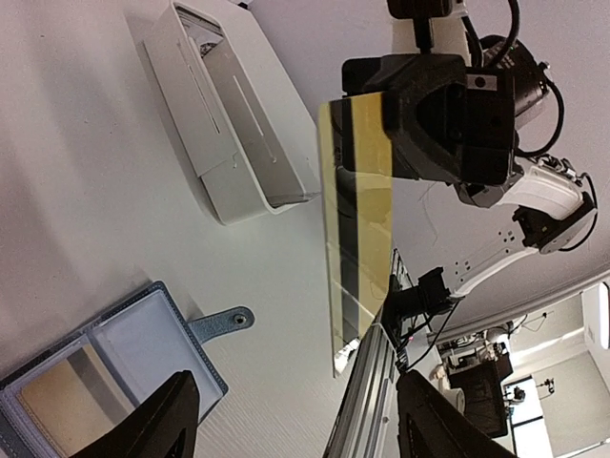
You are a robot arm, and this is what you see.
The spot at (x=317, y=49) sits 70.6 cm from the camera.
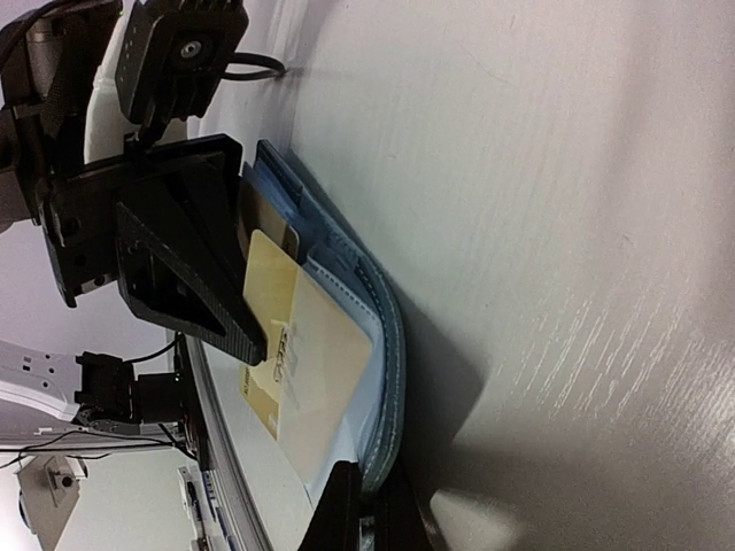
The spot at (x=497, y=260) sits 6.8 cm from the camera.
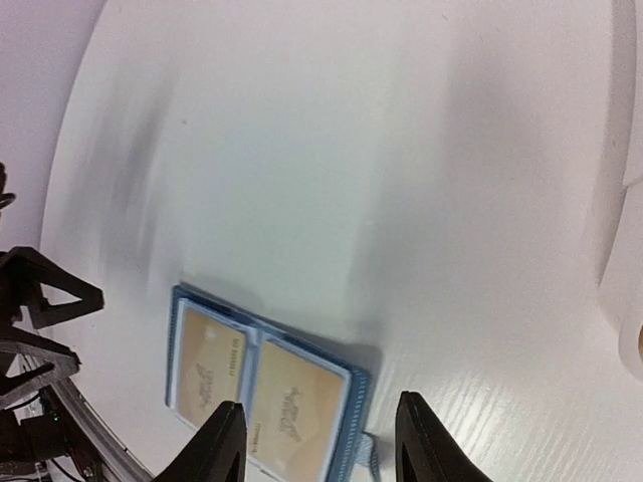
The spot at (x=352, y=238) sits 17.1 cm from the camera.
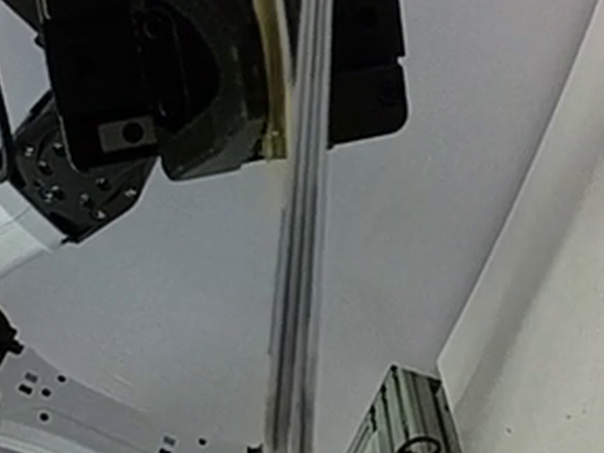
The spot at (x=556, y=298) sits 48.5 cm from the camera.
